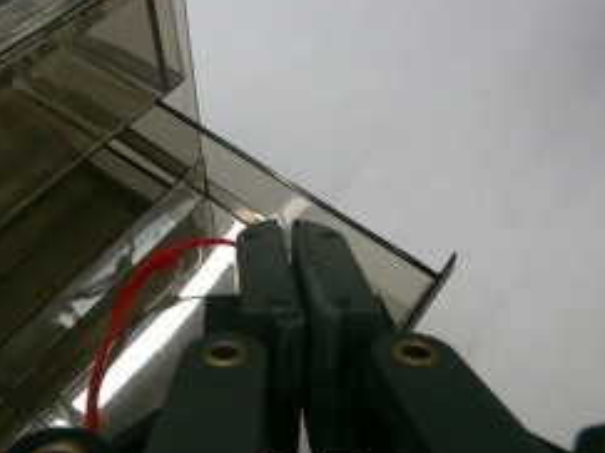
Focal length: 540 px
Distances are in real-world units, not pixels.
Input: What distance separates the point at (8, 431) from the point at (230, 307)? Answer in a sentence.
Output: distance from the point at (8, 431) to the point at (230, 307) is roughly 0.09 metres
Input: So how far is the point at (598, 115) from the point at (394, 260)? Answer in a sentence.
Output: In the real scene, the point at (598, 115) and the point at (394, 260) are separated by 0.17 metres, point to point.
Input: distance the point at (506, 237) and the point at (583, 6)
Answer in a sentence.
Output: The vector from the point at (506, 237) to the point at (583, 6) has a length of 0.16 metres.
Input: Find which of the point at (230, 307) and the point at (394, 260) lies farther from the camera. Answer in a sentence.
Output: Of the point at (230, 307) and the point at (394, 260), the camera is farther from the point at (394, 260).
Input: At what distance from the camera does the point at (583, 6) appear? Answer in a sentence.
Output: The distance between the lens and the point at (583, 6) is 0.29 metres.
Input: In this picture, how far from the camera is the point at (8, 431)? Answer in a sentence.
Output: The point at (8, 431) appears at a camera distance of 0.14 metres.
